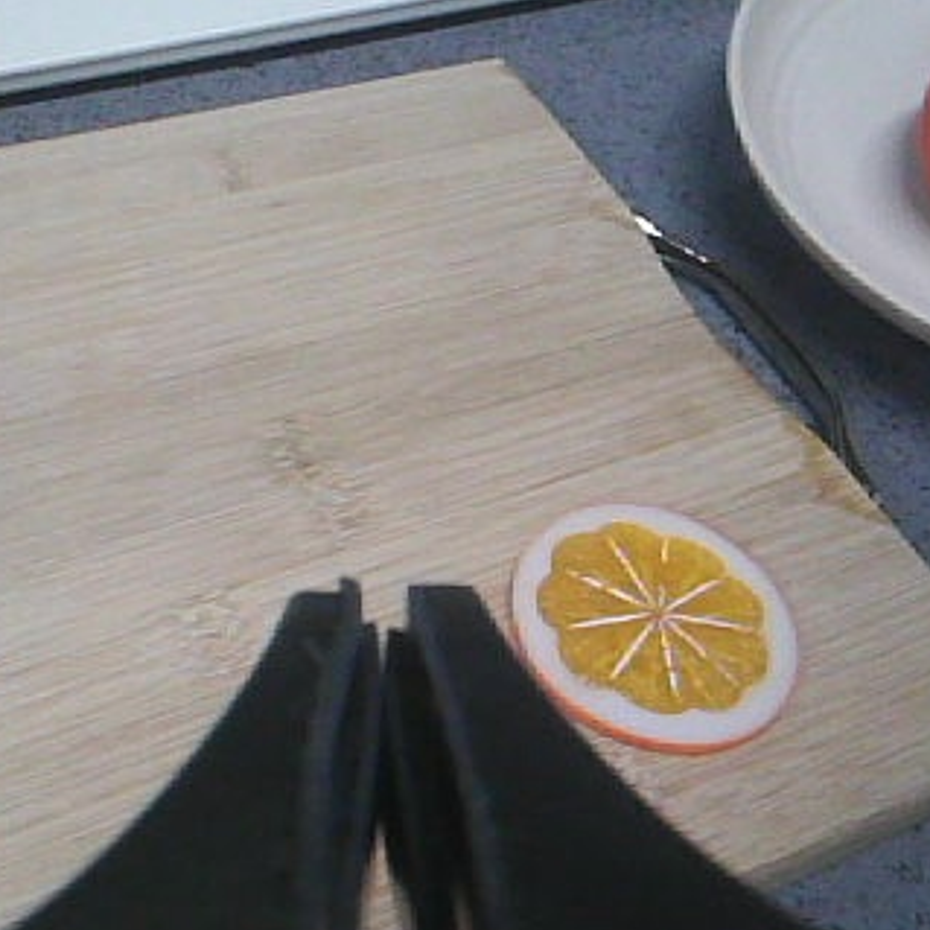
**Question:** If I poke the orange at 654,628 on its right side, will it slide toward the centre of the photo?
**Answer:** yes

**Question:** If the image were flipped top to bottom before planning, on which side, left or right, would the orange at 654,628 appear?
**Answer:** right

